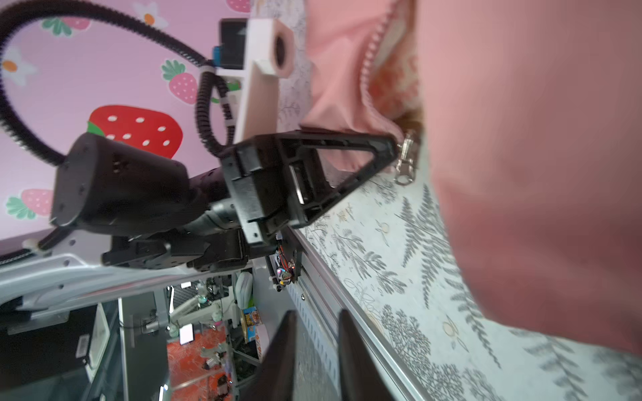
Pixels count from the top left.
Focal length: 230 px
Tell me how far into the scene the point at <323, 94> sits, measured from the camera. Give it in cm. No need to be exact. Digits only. 14
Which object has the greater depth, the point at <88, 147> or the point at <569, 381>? point at <88, 147>
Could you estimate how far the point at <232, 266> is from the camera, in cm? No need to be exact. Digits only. 36
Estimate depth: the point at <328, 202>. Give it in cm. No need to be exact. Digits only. 16
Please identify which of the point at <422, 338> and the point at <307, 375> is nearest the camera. point at <422, 338>
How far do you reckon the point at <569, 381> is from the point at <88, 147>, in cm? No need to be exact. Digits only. 26
